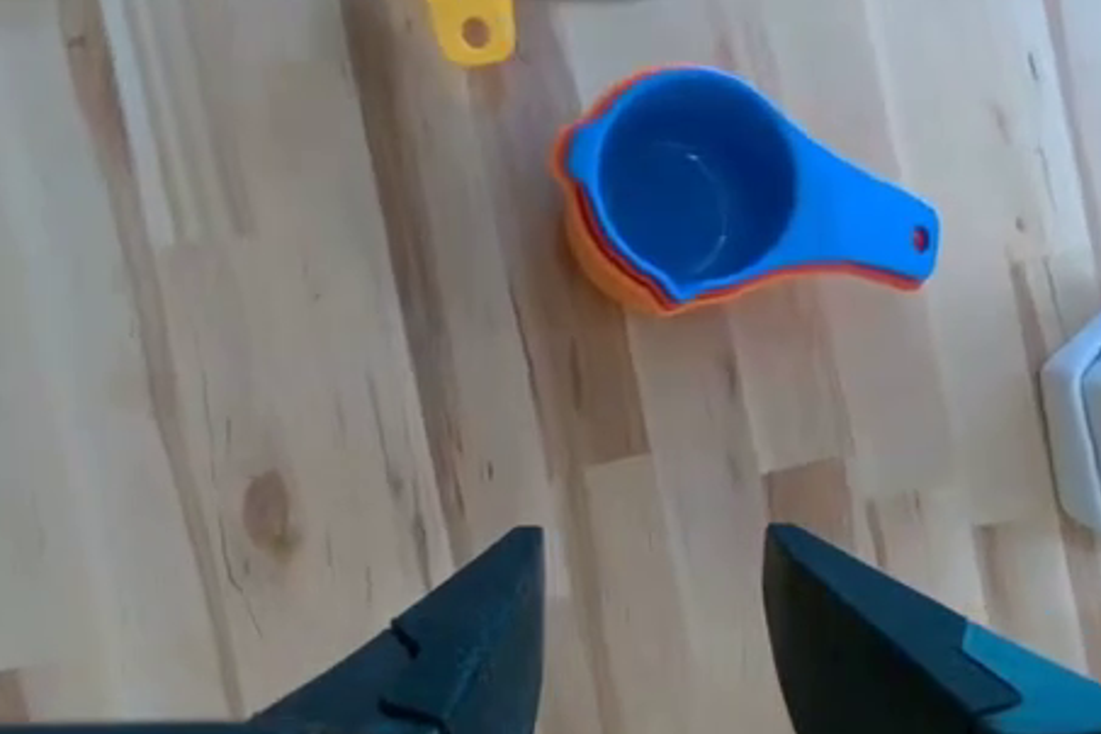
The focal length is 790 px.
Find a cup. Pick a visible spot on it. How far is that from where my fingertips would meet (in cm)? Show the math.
Where the fingertips would meet: at (667, 558), depth ≈ 10.9 cm
Cup: at (723, 205), depth ≈ 31.0 cm
Forward = object depth − fingertip depth = 31.0 − 10.9 = 20.1 cm
Right of the fingertips ≈ 4.2 cm
Down from the fingertips ≈ -10.4 cm
Total distance = √(forward² + right² + down²) = √(20.1² + 4.2² + (-10.4)²) = 23.0 cm
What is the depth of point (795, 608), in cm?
9.2
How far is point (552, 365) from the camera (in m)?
0.32
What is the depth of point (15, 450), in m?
0.29
